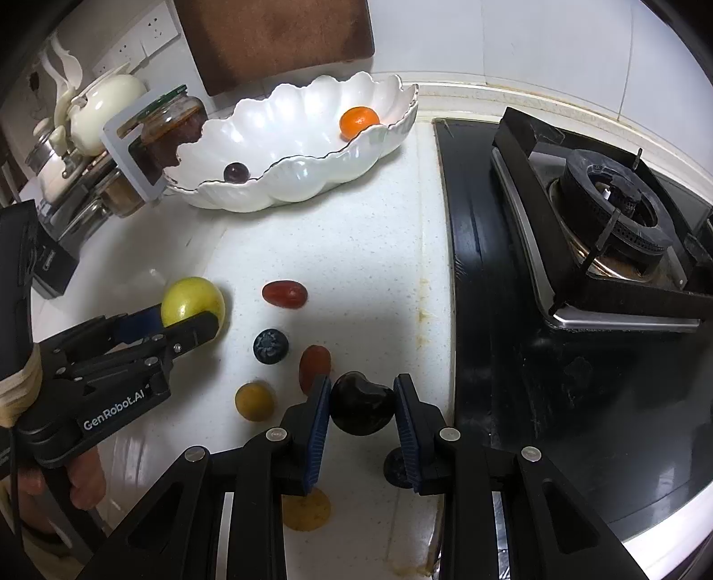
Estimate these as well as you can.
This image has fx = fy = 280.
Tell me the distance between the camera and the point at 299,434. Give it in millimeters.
76
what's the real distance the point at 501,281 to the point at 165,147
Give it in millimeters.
413
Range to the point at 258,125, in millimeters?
326
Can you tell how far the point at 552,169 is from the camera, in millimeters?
213
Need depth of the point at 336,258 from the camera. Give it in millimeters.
201
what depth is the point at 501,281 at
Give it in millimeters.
163
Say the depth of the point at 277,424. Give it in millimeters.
142
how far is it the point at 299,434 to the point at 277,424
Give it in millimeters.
78
